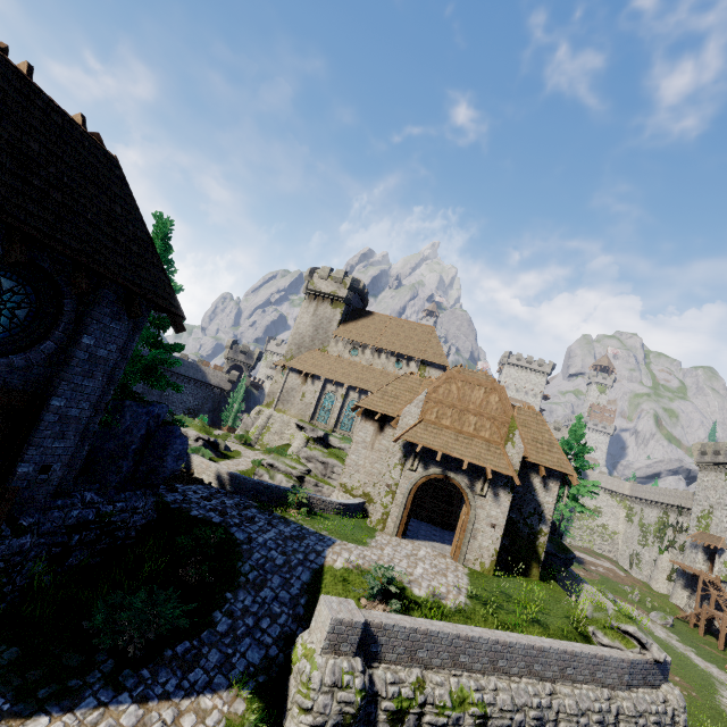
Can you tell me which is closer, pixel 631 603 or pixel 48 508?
pixel 48 508

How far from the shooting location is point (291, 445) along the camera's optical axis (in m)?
40.4

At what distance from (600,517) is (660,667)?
247 ft

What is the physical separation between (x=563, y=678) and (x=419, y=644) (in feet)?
19.6

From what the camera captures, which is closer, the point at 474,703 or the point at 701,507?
the point at 474,703

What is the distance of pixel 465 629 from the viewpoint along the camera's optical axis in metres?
10.9

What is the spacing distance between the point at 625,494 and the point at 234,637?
295 feet

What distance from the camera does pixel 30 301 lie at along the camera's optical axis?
7570 millimetres

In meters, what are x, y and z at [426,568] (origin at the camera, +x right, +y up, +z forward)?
(2.64, -8.58, 15.20)

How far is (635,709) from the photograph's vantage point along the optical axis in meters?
12.7

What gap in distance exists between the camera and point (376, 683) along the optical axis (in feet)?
30.3

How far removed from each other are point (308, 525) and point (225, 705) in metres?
7.65

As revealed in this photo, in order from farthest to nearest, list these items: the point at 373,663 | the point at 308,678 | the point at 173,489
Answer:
the point at 173,489, the point at 373,663, the point at 308,678

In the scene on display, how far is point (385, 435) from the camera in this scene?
22.8m

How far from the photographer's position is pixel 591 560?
212 ft

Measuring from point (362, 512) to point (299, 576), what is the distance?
9.99m

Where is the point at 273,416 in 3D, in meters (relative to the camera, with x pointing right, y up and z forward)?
(-10.74, -6.28, 43.22)

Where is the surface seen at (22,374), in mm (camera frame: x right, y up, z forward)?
(-7080, -224, 7539)

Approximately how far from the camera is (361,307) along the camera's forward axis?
2130 inches

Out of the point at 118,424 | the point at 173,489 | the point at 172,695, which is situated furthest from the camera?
the point at 173,489

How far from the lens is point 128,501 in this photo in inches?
417

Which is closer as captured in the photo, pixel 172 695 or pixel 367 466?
pixel 172 695

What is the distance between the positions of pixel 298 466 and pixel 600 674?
64.6 feet
